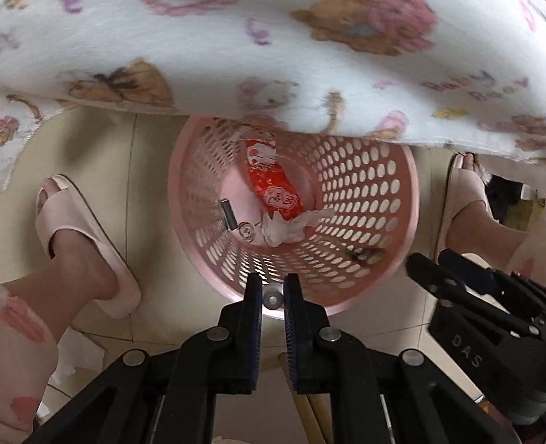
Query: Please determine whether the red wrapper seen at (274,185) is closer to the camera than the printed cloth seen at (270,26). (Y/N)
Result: N
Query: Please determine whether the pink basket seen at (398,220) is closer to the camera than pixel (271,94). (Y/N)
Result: N
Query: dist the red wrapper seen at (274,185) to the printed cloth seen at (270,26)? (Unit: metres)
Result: 0.355 m
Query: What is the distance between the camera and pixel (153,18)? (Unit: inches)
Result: 1.6 in
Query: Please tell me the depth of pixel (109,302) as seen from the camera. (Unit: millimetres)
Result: 382 mm
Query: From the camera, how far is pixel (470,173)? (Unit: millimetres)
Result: 483 mm
